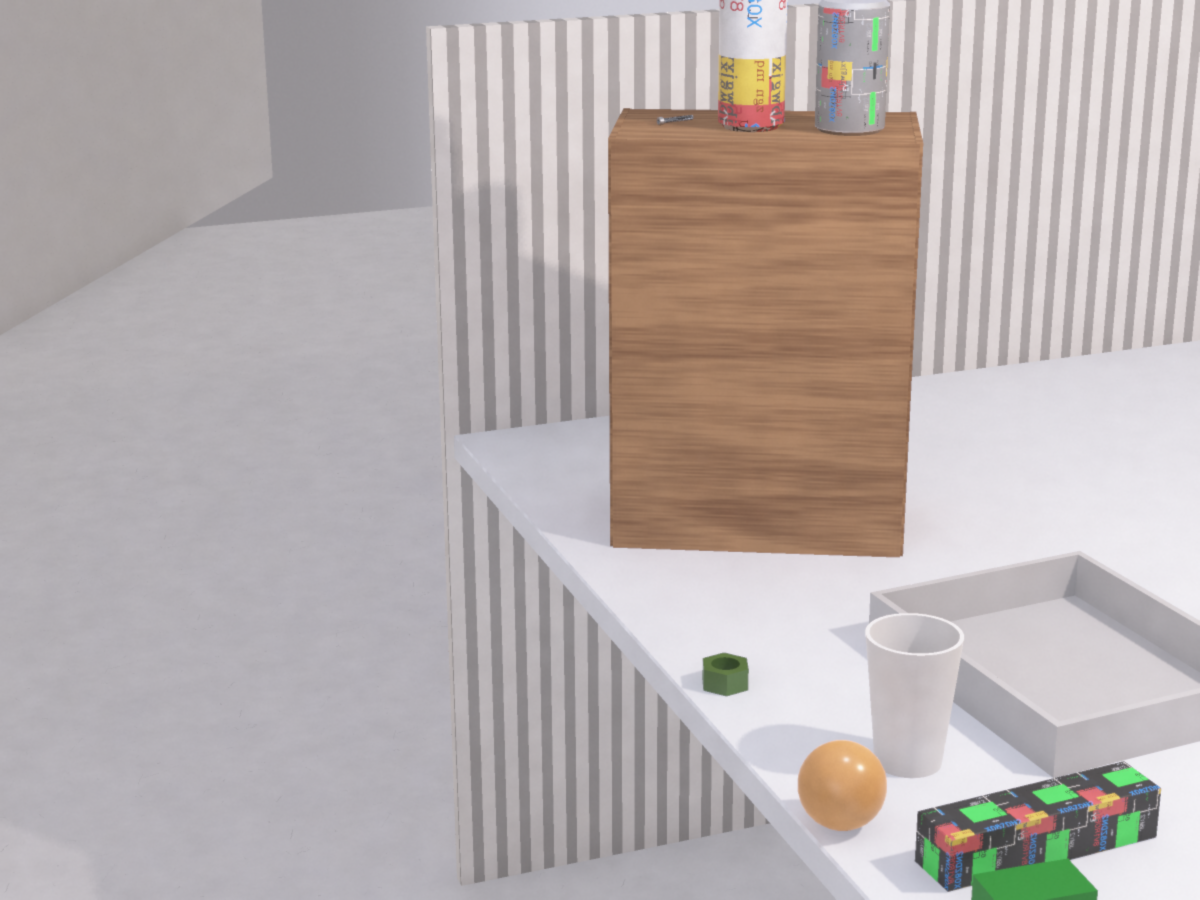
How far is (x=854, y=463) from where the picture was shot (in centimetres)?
195.2

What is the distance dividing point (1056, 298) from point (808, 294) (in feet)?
2.50

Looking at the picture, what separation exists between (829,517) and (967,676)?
342mm

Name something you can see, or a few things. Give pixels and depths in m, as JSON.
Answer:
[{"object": "can", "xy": [851, 66], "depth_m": 1.851}, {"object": "ball", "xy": [842, 785], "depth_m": 1.462}]

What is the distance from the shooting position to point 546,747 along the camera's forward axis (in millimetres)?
2508

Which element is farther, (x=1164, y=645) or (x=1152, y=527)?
(x=1152, y=527)

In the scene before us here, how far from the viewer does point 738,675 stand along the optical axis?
170.3 cm

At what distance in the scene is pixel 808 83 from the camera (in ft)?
7.67

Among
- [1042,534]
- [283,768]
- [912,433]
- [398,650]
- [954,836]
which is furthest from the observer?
[398,650]

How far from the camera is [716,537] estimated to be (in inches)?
78.51

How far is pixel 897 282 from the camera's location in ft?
6.19

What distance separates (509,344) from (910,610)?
687 millimetres

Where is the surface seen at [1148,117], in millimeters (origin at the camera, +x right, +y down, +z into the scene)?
(688, -417, 2516)

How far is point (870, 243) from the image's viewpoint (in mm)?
1876

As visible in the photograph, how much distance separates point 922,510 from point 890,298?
0.30 m

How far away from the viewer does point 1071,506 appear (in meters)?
2.10

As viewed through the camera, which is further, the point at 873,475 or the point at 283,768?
the point at 283,768

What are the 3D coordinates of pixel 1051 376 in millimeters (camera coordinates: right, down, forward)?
(567, -92, 2517)
